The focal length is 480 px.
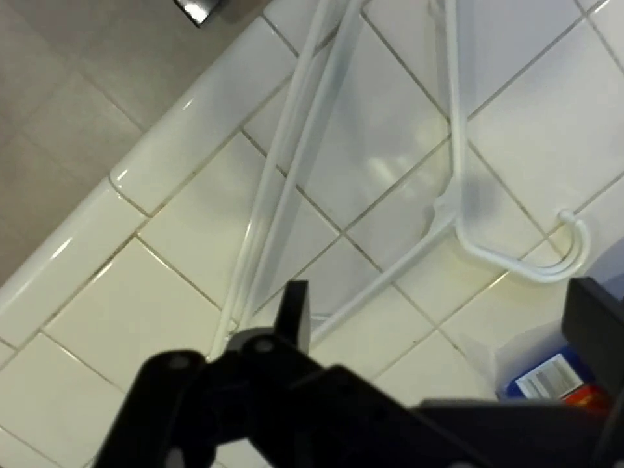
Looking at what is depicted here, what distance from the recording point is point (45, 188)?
4.133ft

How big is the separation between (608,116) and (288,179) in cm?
23.5

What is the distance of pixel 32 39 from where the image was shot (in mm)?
1145

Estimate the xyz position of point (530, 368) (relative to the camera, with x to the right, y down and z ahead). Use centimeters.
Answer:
(17.5, 10.8, 36.7)

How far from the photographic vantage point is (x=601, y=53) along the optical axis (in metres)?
0.315

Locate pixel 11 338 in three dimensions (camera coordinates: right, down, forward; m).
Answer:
(-0.235, 0.082, 0.395)

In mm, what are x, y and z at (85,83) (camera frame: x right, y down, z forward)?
(-529, -354, 1173)

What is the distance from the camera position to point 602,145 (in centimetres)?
33.4

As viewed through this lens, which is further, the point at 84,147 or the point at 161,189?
the point at 84,147

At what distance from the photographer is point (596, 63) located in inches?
12.48

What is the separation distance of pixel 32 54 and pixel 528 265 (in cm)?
121.4

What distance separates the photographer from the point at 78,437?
0.424 m

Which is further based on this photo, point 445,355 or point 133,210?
point 445,355

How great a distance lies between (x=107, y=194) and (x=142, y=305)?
0.090m

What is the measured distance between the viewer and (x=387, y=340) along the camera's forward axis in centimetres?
38.8

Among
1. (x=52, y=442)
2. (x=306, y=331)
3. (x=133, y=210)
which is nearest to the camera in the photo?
(x=306, y=331)

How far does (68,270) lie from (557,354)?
38.1 centimetres

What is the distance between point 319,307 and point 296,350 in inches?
10.57

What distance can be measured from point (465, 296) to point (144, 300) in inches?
9.96

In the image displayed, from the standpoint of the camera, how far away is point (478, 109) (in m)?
0.329

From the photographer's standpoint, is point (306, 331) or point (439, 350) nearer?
point (306, 331)

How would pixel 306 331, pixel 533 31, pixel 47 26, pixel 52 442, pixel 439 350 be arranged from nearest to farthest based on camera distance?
1. pixel 306 331
2. pixel 533 31
3. pixel 439 350
4. pixel 52 442
5. pixel 47 26

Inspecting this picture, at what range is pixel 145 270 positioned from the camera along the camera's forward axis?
14.74 inches
